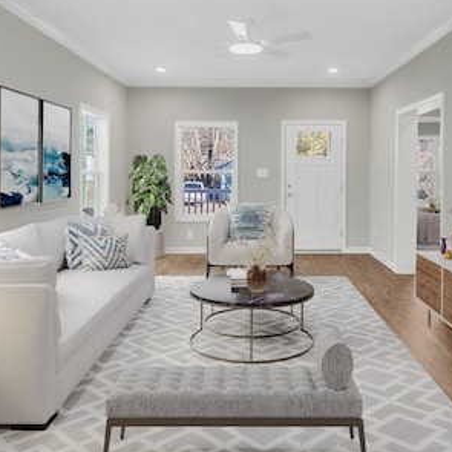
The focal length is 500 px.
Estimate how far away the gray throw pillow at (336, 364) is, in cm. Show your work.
Endpoints: (337, 331), (332, 390)
Real span ≈ 25.9 cm
Span in pixels = √((337 - 332)² + (390 - 331)²) = 59 px
Depth = focal length × real span / span in pixels = 500 × 25.9 / 59 = 219.5 cm
